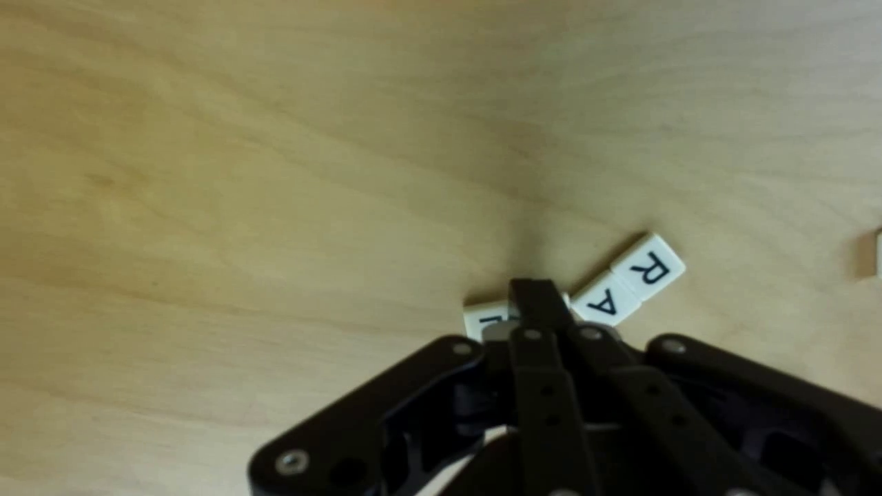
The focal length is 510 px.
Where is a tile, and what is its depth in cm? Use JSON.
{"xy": [650, 266], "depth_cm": 17.1}
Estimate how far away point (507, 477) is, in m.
0.084
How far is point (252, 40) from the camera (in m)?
0.141
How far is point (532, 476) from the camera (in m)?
0.073
